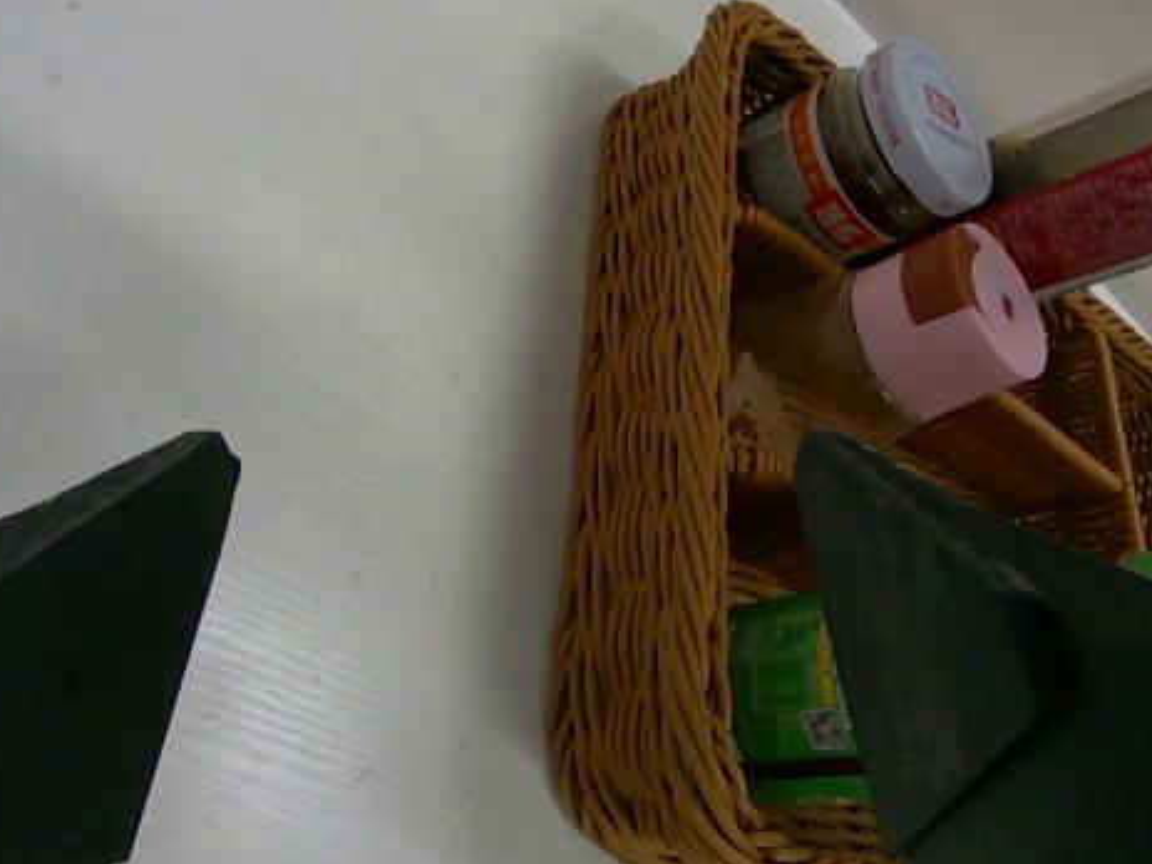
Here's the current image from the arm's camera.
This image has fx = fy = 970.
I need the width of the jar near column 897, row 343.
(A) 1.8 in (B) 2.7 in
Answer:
A
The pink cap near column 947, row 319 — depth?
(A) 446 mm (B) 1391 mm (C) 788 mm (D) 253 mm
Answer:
D
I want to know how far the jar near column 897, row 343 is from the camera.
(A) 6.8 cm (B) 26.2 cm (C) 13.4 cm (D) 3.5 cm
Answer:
B
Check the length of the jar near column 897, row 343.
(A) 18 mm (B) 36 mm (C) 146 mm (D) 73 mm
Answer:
D
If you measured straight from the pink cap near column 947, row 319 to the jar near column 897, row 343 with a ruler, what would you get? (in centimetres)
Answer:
1.5 cm
